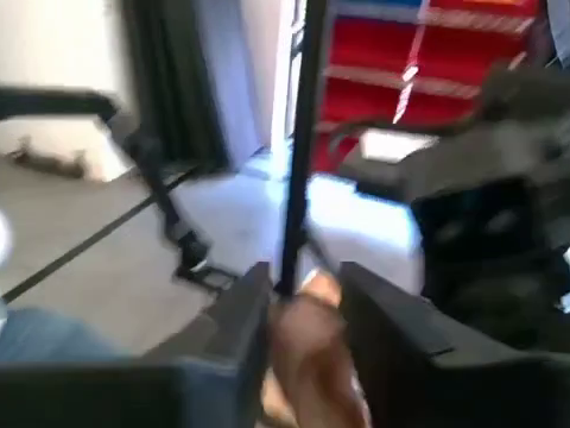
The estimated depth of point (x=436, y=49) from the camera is 2.14 m.
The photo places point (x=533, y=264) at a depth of 0.16 m.
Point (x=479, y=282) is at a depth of 0.16 m.
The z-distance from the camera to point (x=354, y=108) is 2.44 m.
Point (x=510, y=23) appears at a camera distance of 1.97 m.
